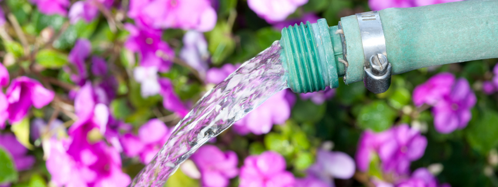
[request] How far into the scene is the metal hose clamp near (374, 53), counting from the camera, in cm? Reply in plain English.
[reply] The distance from the camera to the metal hose clamp near (374, 53) is 21 centimeters.
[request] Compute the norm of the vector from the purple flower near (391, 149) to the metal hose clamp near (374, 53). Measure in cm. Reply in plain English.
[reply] Measured in 3D, the distance from the purple flower near (391, 149) to the metal hose clamp near (374, 53) is 14 centimeters.
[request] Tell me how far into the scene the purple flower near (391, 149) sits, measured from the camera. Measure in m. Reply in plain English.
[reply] The z-distance from the camera to the purple flower near (391, 149) is 0.34 meters.
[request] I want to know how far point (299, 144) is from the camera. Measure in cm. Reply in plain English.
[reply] Seen from the camera, point (299, 144) lies at a depth of 32 centimeters.
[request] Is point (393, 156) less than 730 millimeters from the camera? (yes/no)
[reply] yes
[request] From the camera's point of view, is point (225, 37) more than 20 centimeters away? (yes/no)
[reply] yes
